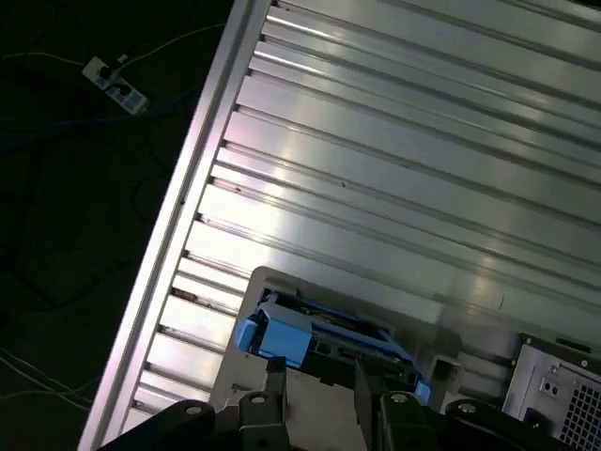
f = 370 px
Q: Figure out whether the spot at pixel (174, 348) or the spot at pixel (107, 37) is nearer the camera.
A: The nearer one is the spot at pixel (174, 348).
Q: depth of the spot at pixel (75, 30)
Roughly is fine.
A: Estimated at 123 cm.
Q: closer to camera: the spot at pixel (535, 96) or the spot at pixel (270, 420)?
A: The spot at pixel (270, 420) is closer to the camera.
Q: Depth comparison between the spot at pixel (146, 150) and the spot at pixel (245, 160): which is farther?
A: Looks like the spot at pixel (146, 150).
